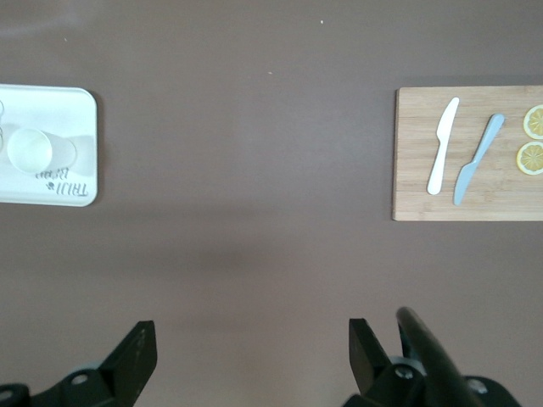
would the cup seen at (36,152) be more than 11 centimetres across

no

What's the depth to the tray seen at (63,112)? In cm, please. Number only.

61.3

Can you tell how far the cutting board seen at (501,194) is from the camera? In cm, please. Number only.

58.6

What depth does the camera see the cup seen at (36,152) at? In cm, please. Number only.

57.4

